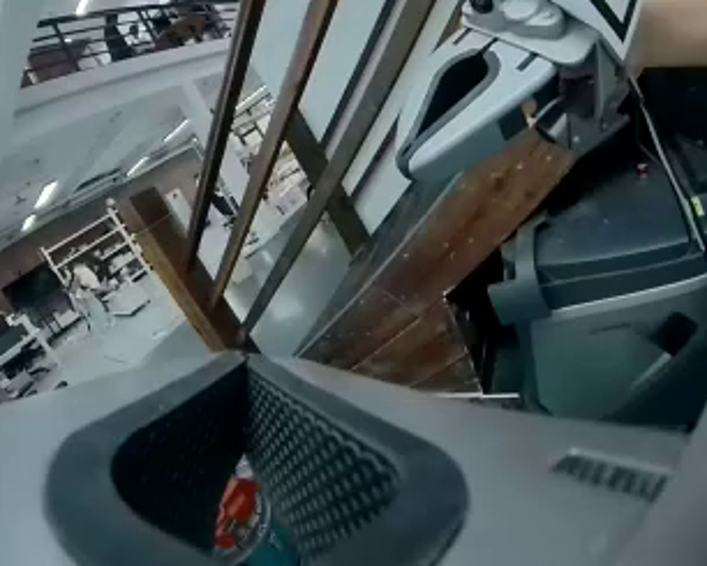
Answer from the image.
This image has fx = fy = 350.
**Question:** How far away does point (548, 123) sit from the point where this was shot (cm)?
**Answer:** 22.5 cm

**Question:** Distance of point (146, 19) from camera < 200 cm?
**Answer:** nope

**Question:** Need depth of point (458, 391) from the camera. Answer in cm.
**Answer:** 137.4 cm

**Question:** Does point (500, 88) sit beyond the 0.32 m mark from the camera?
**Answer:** nope

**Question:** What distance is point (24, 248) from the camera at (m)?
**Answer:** 4.284 m

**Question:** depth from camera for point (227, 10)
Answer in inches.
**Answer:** 175.6 in

